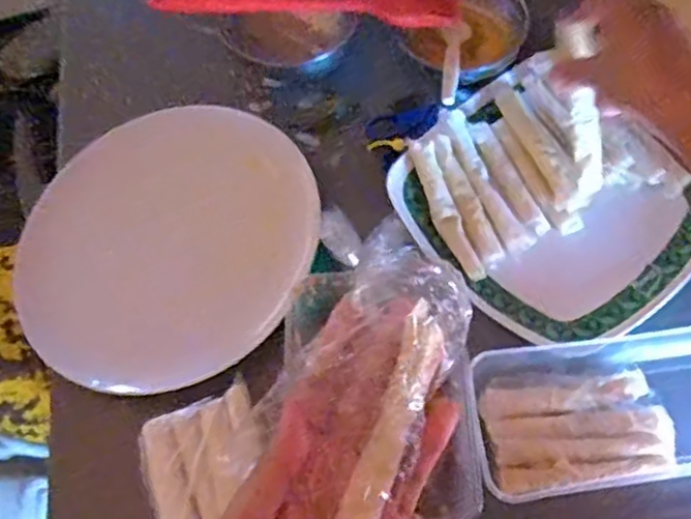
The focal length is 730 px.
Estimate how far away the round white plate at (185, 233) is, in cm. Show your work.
Edge pixels: (17, 249), (317, 249)
Real span ≈ 23.2 cm
Apparent span = 317 − 17 = 300 px
Depth = focal length × real span ÷ apparent span = 730 × 23.2 ÷ 300 = 56.5 cm
